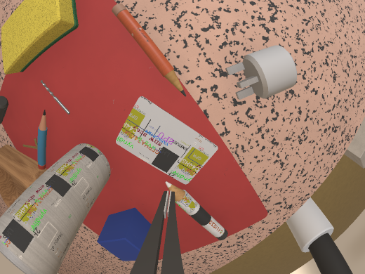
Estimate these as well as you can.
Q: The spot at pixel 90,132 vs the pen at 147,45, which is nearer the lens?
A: The pen at 147,45.
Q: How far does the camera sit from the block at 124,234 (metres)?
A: ~0.143 m.
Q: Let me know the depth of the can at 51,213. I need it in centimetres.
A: ~7.1 cm.
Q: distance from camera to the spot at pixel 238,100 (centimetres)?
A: ~13.6 cm.
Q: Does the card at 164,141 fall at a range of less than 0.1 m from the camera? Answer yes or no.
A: No.
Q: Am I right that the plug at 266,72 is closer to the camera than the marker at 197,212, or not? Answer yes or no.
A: Yes.
